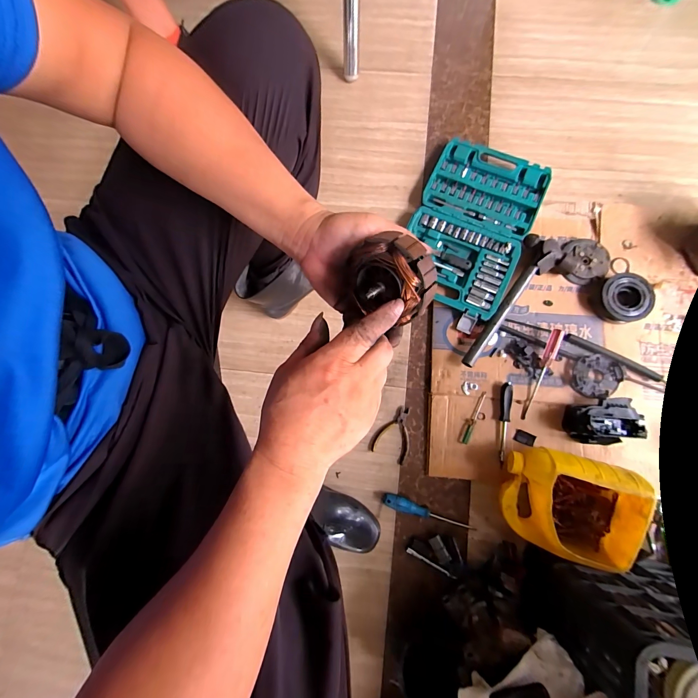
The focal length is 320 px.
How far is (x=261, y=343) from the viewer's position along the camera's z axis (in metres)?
0.748

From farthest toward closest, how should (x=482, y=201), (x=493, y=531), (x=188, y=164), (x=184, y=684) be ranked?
(x=482, y=201) → (x=493, y=531) → (x=188, y=164) → (x=184, y=684)

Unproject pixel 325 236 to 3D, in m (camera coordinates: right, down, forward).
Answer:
(-0.021, -0.101, 0.289)

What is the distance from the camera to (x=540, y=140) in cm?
80.1

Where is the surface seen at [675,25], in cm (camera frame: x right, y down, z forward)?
(87.7, -86.7, 85.9)

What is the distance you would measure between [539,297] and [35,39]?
0.815 metres

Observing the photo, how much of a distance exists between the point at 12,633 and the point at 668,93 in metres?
1.998

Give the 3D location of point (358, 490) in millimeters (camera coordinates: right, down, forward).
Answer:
(20, 304, 689)

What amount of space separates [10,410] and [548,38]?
1.308 metres

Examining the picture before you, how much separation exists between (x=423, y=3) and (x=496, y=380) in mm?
1032

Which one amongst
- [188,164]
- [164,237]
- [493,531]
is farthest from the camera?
[493,531]

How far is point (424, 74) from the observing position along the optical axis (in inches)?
33.06

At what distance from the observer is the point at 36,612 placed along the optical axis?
73.0 cm

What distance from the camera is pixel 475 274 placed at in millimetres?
705

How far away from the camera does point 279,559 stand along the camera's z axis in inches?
8.53

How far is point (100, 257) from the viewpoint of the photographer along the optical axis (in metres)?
0.360

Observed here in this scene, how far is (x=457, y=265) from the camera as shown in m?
0.713

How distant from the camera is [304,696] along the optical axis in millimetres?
240

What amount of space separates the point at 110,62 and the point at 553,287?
805 millimetres

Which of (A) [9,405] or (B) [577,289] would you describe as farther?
(B) [577,289]

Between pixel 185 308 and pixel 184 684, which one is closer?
pixel 184 684

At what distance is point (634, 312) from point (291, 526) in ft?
2.646

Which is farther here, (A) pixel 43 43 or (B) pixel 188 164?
(B) pixel 188 164
